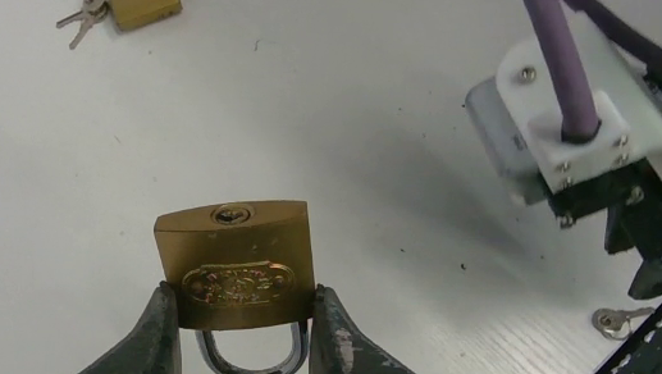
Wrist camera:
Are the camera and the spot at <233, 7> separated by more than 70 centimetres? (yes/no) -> No.
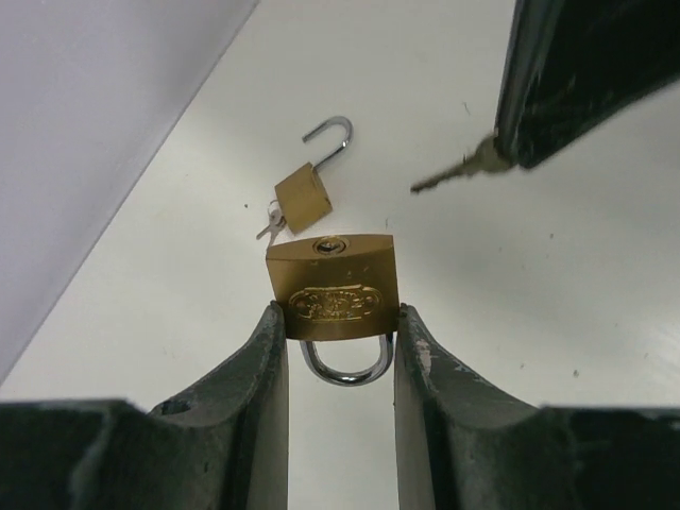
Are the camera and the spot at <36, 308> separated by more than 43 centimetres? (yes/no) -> Yes.
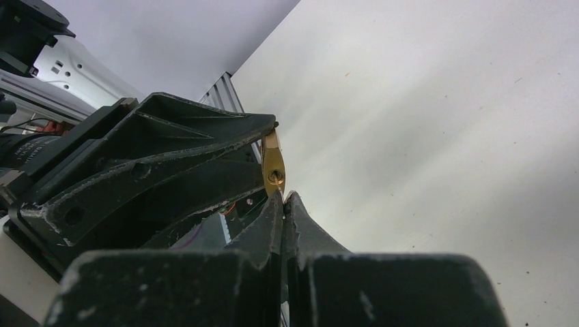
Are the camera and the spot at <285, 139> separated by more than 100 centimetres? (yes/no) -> No.
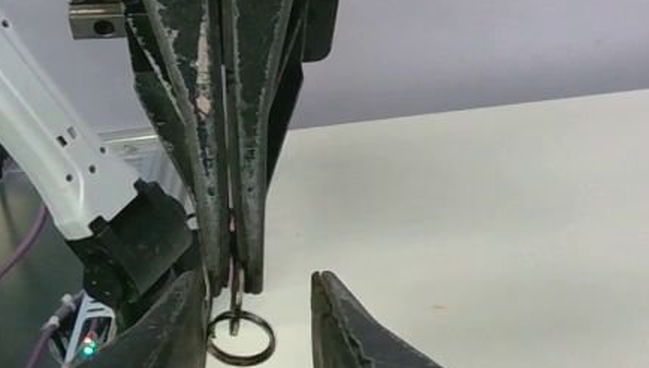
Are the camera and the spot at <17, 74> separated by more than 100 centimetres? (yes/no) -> No.
